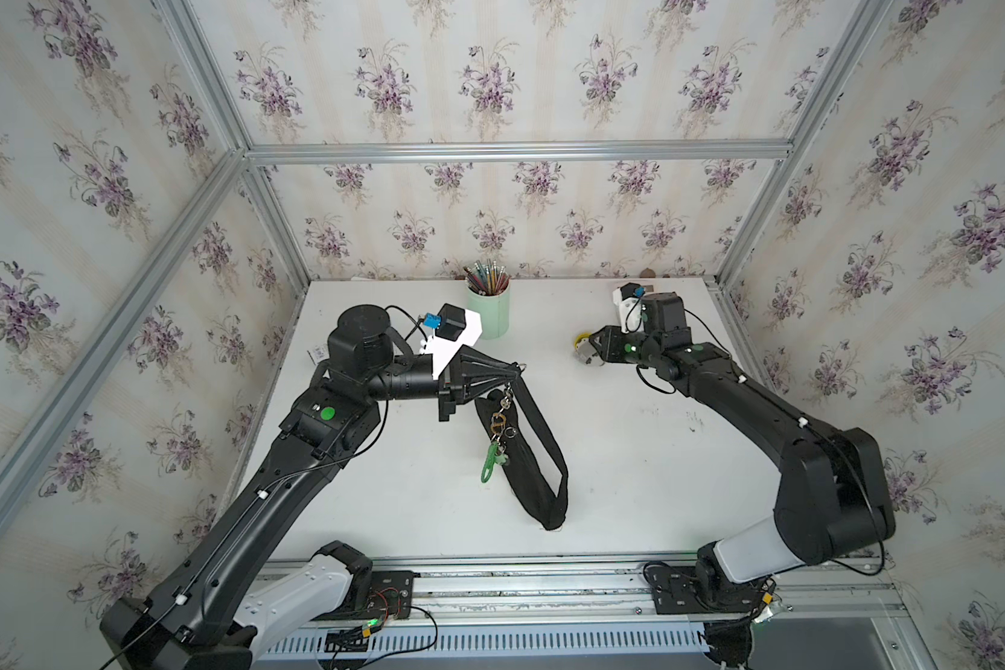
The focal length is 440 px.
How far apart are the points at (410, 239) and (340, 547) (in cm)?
75.5
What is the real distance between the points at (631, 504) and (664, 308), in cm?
41.0
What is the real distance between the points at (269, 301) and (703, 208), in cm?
112.4
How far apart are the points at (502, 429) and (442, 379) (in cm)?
22.4
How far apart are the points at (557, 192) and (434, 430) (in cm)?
63.6
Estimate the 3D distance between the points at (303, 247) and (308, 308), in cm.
16.7
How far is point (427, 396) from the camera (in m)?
0.547
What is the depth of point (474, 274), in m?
1.040
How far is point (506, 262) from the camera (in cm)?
123.5
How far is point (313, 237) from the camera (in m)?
1.174
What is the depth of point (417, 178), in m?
1.055
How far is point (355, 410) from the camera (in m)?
0.486
